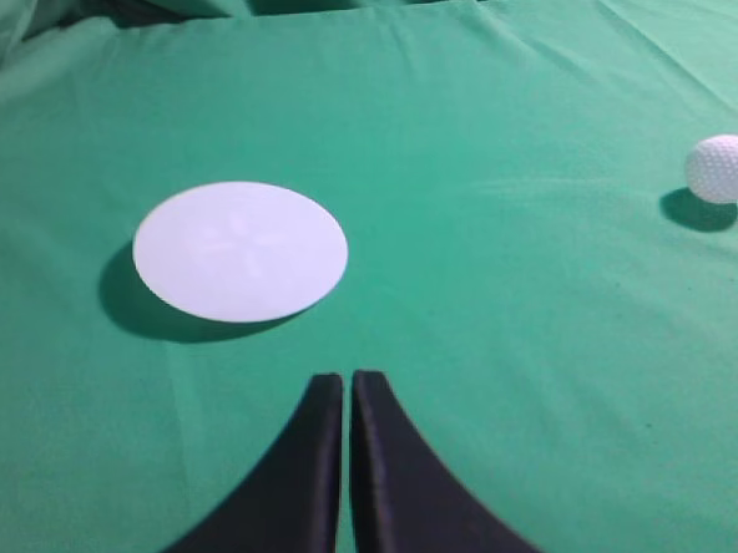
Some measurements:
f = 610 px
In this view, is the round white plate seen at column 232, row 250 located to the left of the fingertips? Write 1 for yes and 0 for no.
1

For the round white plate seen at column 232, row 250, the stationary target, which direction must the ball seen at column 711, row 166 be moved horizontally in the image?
left

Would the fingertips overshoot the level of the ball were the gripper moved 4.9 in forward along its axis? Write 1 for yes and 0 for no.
0

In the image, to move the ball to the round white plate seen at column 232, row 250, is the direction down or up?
down

